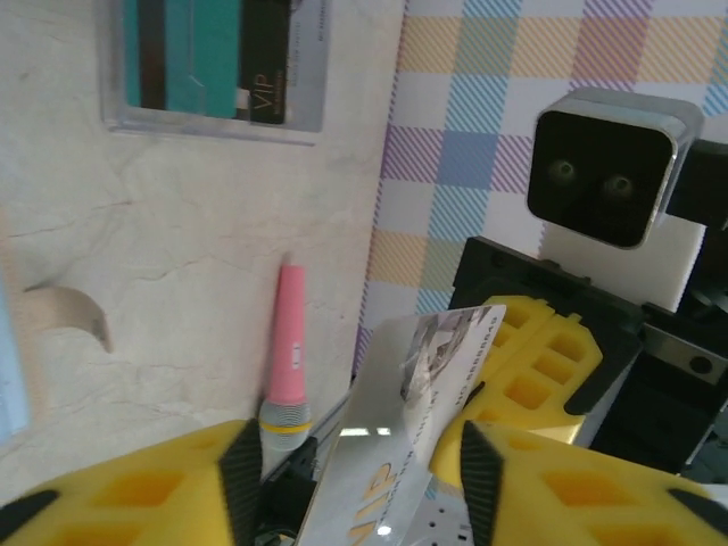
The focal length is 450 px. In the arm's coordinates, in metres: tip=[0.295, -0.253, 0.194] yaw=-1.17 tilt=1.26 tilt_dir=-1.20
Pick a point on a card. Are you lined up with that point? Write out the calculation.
Card: at (415, 393)
Going straight down, the gripper lands at: (361, 443)
Gap right in the image ≈ 0.010 m
Gap up in the image ≈ 0.008 m
Image right, in the arm's axes = (cos(yaw), sin(yaw)) = (cos(-1.17), sin(-1.17)) = (0.390, -0.921)
Image up, in the arm's axes = (-sin(yaw), cos(yaw)) = (0.921, 0.390)
Move = gap right * image right + gap up * image up = 0.010 * (0.390, -0.921) + 0.008 * (0.921, 0.390) = (0.011, -0.006) m
New position = tip + move = (0.295, -0.253) + (0.011, -0.006) = (0.306, -0.259) m
Distance to move = sqrt(0.011^2 + (-0.006)^2) = 0.013 m
Lined up (within 0.02 m)? 0.013 < 0.02, so yes
